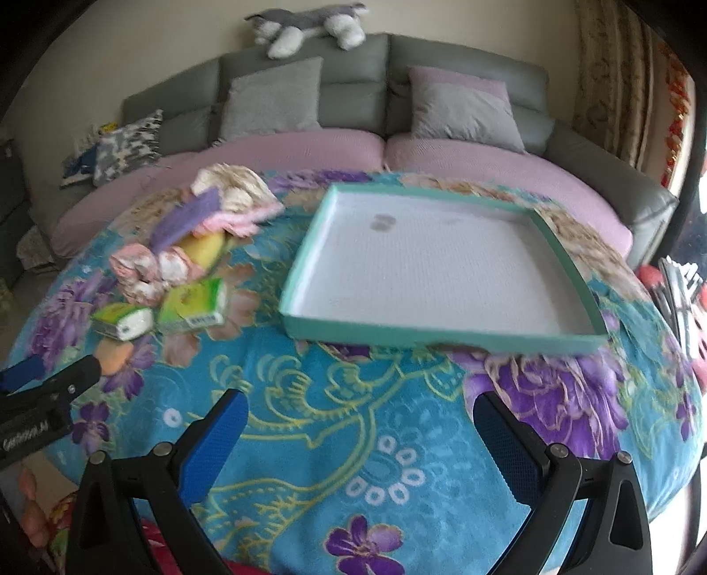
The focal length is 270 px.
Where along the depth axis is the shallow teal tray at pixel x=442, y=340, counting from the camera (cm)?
Approximately 19.2 cm.

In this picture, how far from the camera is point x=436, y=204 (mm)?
Approximately 337 mm.

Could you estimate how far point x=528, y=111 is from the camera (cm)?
Approximately 76.6 cm.

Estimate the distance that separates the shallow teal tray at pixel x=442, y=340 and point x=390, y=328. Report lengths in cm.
Approximately 4.0 cm.

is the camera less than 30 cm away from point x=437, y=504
Yep.

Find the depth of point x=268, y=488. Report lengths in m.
Approximately 0.132 m.

